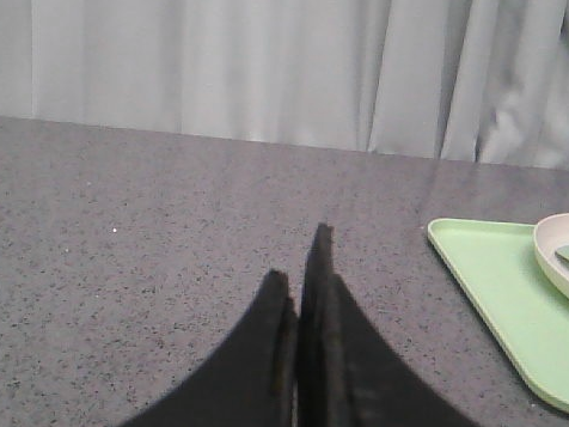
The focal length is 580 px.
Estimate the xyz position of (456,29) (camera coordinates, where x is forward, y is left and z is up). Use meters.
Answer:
(0.758, -0.227, 0.243)

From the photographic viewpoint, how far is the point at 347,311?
0.330ft

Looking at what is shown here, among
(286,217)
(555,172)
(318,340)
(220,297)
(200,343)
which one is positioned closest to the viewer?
(318,340)

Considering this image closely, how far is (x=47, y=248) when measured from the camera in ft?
1.615

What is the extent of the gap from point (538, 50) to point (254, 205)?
0.460m

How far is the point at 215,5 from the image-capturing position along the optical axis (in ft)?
2.362

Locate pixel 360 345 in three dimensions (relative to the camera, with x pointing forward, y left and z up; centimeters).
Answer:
(9.0, -1.2, -2.0)

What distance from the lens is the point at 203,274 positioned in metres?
0.484

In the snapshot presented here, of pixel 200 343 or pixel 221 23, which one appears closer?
pixel 200 343

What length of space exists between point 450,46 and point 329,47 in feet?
0.536

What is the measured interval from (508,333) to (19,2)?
63.9 cm

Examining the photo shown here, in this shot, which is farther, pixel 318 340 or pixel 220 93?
pixel 220 93

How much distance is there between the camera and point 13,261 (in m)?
0.469

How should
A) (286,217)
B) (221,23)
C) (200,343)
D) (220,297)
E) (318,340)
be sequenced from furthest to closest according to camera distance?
1. (221,23)
2. (286,217)
3. (220,297)
4. (200,343)
5. (318,340)

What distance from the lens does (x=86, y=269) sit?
47.1 centimetres

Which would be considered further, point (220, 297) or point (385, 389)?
point (220, 297)

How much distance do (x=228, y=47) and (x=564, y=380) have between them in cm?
54.0

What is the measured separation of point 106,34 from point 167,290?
1.326ft

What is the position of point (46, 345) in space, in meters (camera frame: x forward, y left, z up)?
(0.389, 0.152, -0.083)

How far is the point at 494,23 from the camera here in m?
0.746

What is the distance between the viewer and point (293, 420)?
0.339ft

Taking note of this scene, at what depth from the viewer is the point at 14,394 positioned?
349 mm

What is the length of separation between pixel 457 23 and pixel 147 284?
1.762 ft
